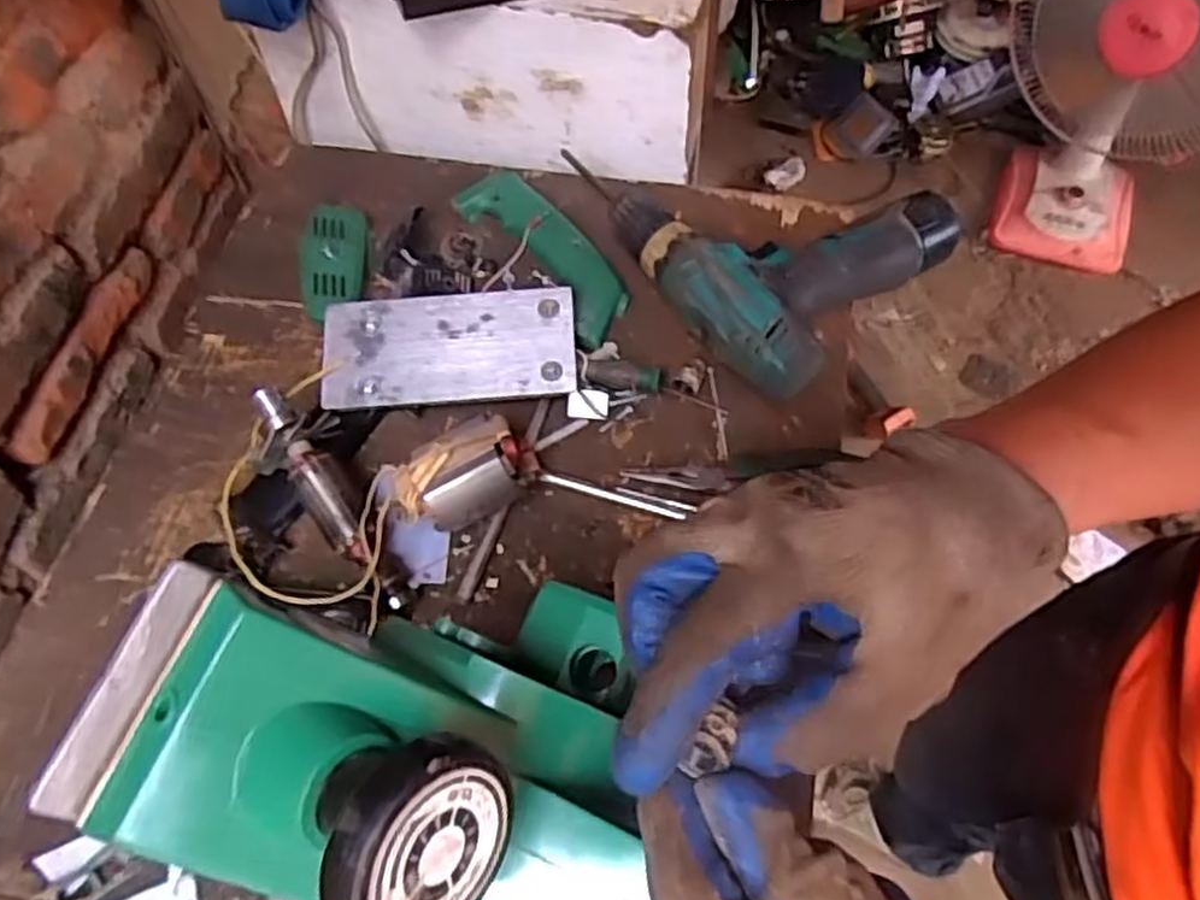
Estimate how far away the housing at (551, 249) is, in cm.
63.9
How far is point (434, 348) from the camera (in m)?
0.575
